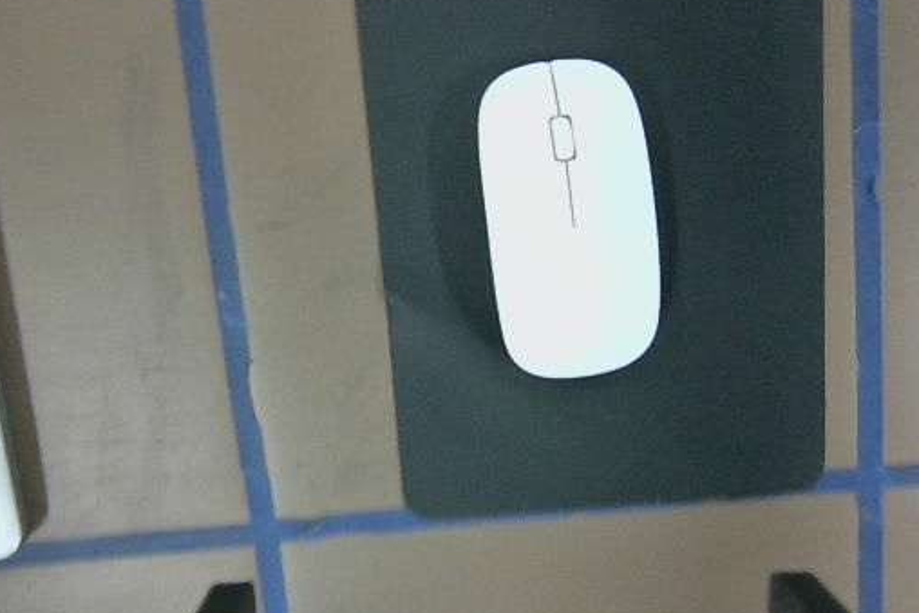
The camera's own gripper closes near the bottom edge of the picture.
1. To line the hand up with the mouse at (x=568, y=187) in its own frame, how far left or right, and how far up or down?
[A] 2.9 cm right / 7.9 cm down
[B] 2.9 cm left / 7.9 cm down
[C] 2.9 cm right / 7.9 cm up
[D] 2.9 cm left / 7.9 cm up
C
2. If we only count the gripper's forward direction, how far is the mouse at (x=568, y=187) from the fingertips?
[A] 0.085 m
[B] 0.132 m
B
